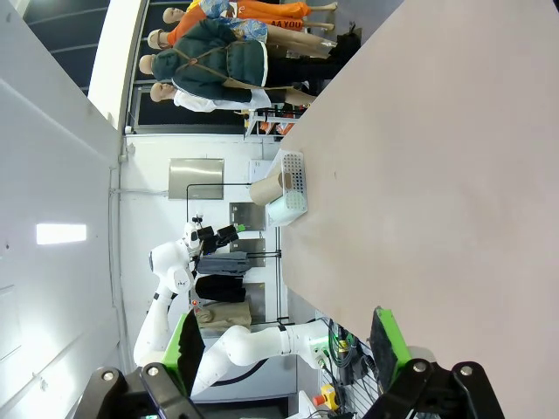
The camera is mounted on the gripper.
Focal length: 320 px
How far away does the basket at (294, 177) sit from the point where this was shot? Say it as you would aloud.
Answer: ninety-four centimetres
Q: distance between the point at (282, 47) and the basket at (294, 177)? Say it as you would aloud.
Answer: one hundred seventy-five centimetres
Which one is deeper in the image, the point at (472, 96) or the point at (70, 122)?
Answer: the point at (70, 122)
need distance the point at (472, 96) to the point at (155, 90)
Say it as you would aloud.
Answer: two hundred fifty-seven centimetres
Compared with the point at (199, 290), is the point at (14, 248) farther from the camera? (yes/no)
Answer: no
